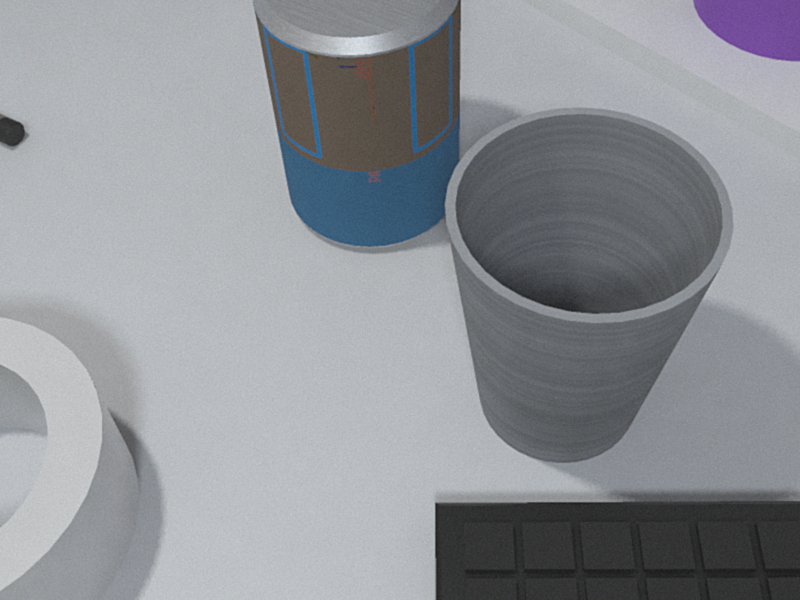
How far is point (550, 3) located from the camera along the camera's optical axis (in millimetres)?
509

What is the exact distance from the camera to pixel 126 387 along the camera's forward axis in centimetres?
39.5

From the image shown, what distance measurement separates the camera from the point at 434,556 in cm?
35.0

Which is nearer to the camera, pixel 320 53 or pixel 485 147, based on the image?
pixel 485 147

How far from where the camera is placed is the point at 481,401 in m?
0.374

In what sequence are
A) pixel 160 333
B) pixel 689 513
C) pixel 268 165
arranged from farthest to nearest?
pixel 268 165 → pixel 160 333 → pixel 689 513

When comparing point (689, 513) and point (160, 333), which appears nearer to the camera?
point (689, 513)

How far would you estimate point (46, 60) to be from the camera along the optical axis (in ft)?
1.674

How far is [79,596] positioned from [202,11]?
0.312 metres

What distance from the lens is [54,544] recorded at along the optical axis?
307 mm

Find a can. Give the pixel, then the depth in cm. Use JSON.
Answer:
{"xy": [365, 112], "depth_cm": 36.5}

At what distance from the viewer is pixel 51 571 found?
1.026 feet

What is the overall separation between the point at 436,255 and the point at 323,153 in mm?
71

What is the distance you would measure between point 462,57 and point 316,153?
142 millimetres

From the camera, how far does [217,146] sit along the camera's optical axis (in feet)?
1.542

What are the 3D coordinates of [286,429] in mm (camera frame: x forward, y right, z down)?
(382, -42, 48)

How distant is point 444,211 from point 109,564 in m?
0.192

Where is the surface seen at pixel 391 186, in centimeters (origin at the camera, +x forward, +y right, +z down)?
(39.8, -0.3, -4.4)
